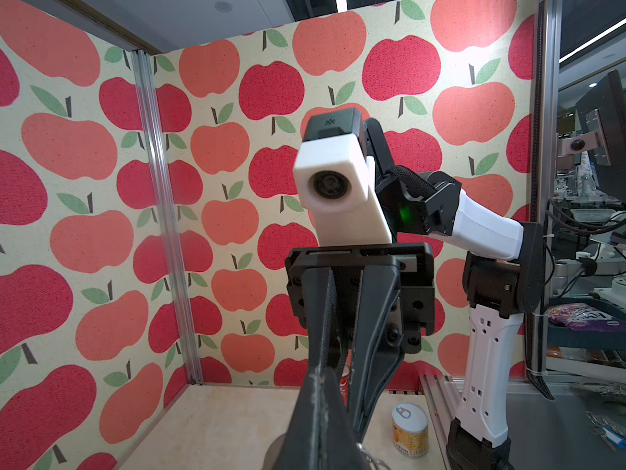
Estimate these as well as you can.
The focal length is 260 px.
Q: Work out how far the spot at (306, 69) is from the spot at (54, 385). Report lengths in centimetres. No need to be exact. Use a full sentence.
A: The vector from the spot at (306, 69) to the spot at (54, 385) has a length of 87 cm.
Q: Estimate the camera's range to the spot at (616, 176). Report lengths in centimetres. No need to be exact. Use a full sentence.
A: Measured from the camera, the spot at (616, 176) is 50 cm away.
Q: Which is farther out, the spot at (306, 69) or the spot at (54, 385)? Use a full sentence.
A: Of the spot at (306, 69) and the spot at (54, 385), the more remote from the camera is the spot at (306, 69).
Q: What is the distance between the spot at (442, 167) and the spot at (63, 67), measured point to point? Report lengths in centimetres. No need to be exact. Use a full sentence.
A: As the crow flies, the spot at (442, 167) to the spot at (63, 67) is 92 cm.
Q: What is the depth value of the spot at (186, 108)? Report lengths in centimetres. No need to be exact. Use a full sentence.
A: The image puts the spot at (186, 108) at a depth of 79 cm.
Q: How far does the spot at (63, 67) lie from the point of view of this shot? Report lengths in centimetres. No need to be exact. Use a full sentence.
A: The spot at (63, 67) appears at a camera distance of 60 cm.
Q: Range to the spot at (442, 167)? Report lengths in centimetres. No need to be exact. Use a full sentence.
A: From the look of it, the spot at (442, 167) is 68 cm from the camera.
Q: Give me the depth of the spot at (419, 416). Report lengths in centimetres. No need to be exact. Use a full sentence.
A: The image puts the spot at (419, 416) at a depth of 57 cm.
